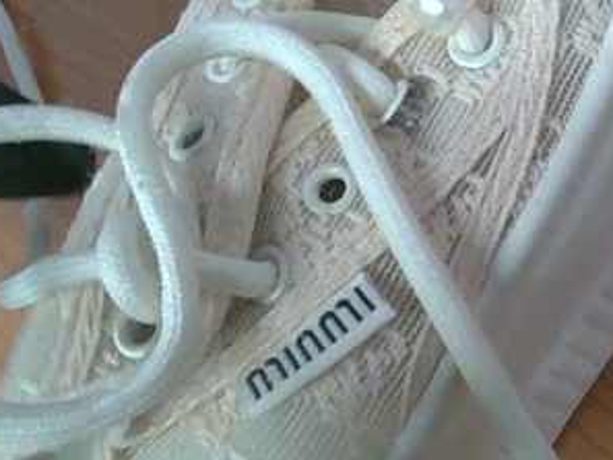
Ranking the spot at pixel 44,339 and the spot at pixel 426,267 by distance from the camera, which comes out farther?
The spot at pixel 44,339.
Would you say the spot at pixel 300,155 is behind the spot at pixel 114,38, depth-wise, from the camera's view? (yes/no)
No.
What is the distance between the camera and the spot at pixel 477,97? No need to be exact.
12 centimetres.
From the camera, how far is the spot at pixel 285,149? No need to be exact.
13 centimetres.
